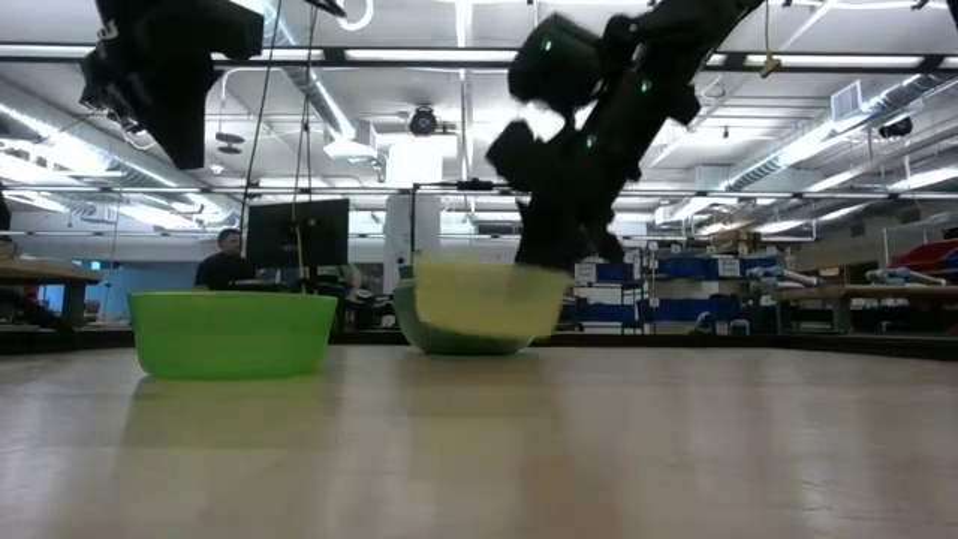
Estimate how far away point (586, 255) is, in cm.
41.1
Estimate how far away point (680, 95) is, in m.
0.39
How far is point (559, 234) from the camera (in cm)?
38.1
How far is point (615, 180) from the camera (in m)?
0.39
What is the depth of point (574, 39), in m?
0.40
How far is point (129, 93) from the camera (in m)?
0.38
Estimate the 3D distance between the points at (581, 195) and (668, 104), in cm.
10.3
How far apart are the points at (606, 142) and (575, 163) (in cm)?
2.9
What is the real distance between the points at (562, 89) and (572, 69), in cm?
1.7
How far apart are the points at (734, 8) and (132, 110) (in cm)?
48.4
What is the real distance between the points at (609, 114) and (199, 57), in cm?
31.2
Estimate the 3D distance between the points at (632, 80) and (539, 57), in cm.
7.6
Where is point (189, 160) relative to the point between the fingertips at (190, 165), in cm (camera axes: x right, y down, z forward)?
0.8, 0.0, -1.5
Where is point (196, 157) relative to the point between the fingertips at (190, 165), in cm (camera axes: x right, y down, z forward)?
1.2, -0.4, -1.2
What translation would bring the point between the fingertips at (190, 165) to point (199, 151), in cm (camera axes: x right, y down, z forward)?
1.4, -0.8, -1.2
